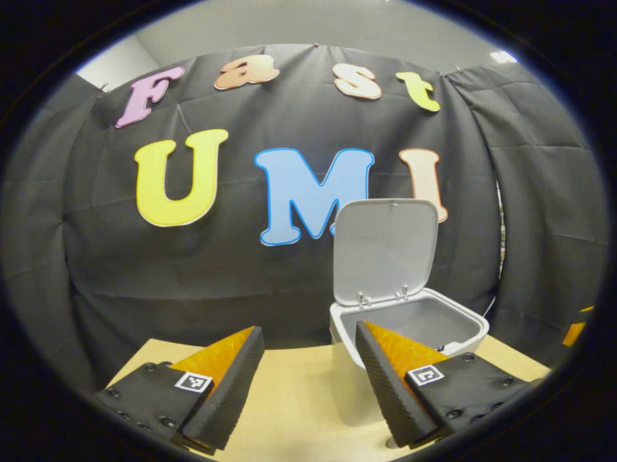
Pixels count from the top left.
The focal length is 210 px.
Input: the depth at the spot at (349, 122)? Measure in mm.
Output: 629 millimetres
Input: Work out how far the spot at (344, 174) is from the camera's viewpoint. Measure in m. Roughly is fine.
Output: 0.62 metres
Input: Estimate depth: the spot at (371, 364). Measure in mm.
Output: 92 millimetres
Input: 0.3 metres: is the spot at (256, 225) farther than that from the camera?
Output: yes
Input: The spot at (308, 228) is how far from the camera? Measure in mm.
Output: 606 millimetres
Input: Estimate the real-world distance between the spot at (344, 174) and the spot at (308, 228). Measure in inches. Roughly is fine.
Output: 9 inches
